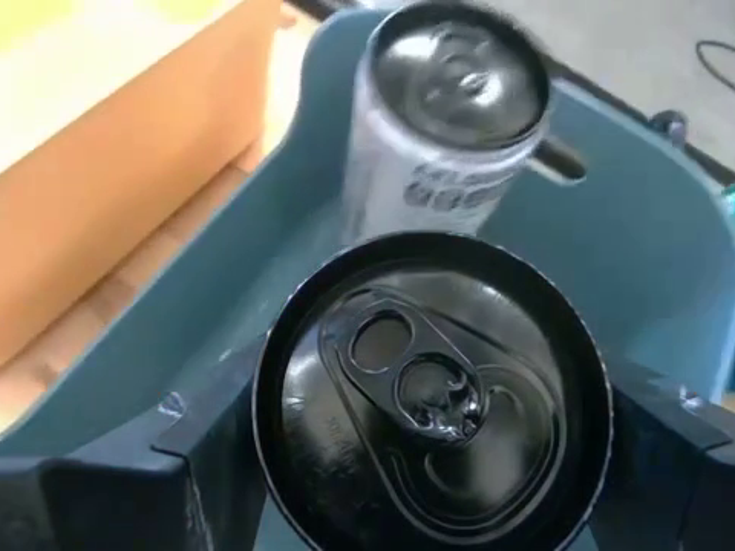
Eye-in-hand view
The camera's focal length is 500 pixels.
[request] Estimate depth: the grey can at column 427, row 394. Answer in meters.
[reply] 0.079 m
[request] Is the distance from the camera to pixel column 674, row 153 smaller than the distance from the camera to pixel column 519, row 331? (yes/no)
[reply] no
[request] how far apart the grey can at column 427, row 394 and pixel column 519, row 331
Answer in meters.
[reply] 0.020 m
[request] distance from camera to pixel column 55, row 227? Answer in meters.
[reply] 0.192 m
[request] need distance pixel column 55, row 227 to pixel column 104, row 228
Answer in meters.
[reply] 0.030 m
